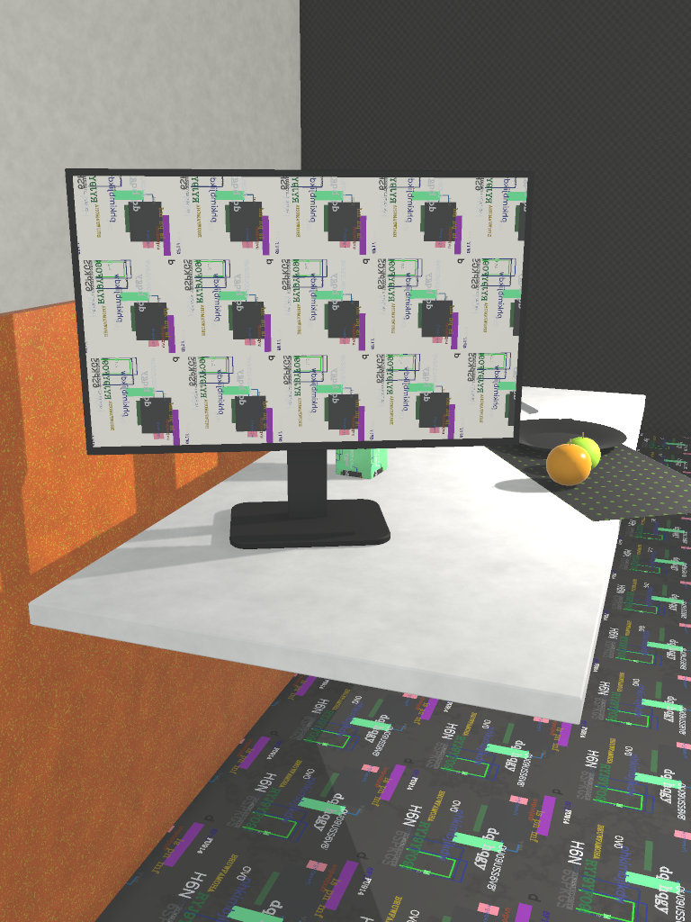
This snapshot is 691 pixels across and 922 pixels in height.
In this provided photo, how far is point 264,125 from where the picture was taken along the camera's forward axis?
16.360ft

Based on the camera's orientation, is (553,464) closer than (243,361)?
No

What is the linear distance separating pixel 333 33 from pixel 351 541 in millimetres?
4473

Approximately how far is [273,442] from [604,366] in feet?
12.122

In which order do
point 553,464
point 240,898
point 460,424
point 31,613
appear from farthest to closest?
point 240,898
point 553,464
point 460,424
point 31,613

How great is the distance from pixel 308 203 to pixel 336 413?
0.926 ft

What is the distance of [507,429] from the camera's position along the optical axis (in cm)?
131.6

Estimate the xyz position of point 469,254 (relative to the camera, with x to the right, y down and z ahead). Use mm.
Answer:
(165, -275, 1241)

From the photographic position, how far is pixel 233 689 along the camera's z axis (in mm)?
1975

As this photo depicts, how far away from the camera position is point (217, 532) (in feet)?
4.278

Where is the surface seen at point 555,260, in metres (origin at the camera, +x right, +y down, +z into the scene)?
(1.055, -1.006, 4.680)

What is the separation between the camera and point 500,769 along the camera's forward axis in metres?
1.944

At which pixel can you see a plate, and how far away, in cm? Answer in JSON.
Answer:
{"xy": [565, 429], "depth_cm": 183.4}

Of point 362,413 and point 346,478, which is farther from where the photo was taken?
point 346,478

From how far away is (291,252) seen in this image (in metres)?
1.218

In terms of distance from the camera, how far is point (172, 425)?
1.267 metres

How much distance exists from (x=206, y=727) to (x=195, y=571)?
2.641 ft

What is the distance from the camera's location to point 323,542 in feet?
4.100
